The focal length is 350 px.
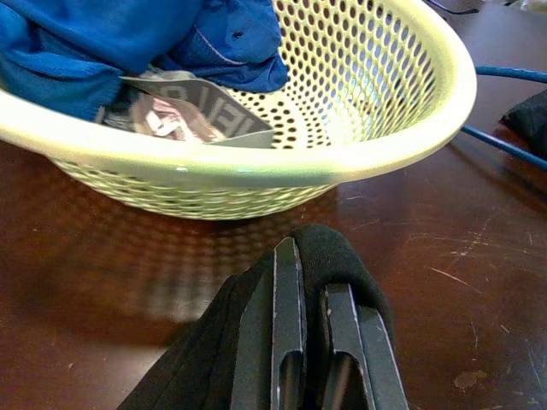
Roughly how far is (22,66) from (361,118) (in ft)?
0.681

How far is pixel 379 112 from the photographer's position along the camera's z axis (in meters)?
0.244

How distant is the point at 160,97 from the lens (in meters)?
0.230

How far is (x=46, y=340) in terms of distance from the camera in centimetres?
14.9

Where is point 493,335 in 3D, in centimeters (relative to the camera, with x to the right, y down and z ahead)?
(12.5, 7.4, 19.8)

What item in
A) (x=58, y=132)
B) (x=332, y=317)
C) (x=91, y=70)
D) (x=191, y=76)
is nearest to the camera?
(x=332, y=317)

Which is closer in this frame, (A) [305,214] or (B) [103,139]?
(B) [103,139]

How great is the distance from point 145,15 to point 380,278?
8.29 inches

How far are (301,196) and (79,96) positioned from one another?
0.130m

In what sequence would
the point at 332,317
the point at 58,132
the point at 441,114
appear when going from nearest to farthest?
the point at 332,317 < the point at 58,132 < the point at 441,114

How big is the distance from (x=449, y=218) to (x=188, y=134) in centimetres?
19.1

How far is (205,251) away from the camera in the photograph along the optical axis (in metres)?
0.194

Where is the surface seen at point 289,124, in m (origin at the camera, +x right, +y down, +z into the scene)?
(0.012, -0.065, 0.279)

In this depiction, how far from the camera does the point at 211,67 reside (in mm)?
278

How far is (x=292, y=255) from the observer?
0.089 metres

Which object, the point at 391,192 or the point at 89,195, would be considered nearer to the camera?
the point at 89,195

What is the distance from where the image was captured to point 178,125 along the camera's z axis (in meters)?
0.220

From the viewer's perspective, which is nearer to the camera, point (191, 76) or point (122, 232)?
point (122, 232)

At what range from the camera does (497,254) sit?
239mm

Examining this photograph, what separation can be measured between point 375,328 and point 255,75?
0.263 meters

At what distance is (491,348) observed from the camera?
19.3 cm

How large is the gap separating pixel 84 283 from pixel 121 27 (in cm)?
14.5

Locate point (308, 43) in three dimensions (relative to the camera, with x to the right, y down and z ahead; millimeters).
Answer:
(29, -139, 299)
